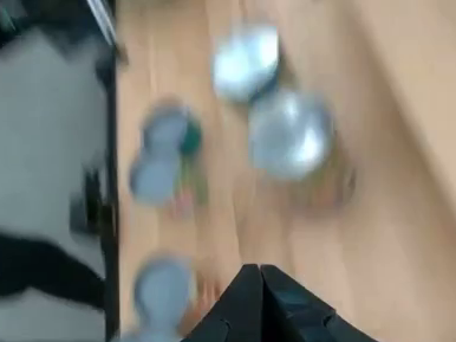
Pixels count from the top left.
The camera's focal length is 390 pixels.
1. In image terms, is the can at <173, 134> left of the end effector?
yes
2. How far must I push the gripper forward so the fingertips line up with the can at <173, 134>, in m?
approx. 0.326 m
